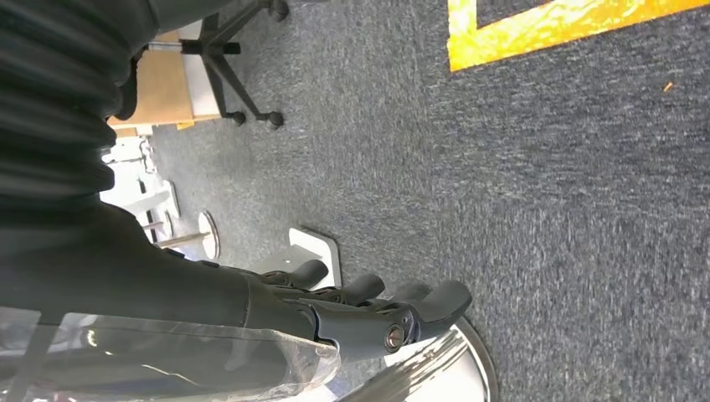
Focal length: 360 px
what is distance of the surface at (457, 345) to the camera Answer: 0.793 m
